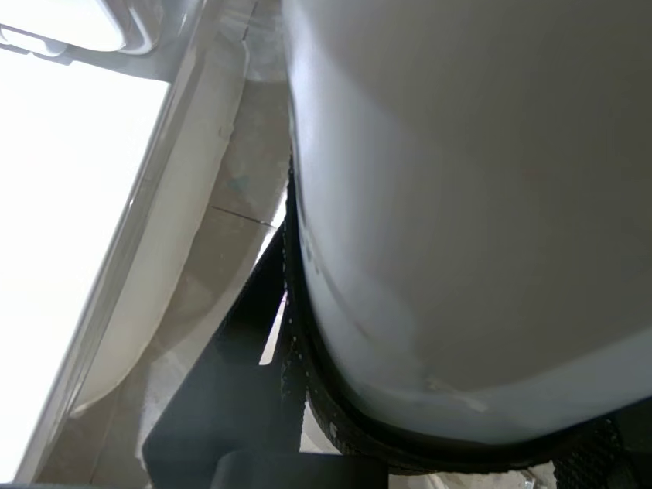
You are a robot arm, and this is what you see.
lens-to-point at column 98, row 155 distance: 28.7 centimeters
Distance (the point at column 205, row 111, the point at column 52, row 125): 41.6 centimeters
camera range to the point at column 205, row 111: 68.0 centimeters
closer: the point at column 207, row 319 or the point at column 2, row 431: the point at column 2, row 431
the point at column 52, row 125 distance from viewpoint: 28.0 centimeters
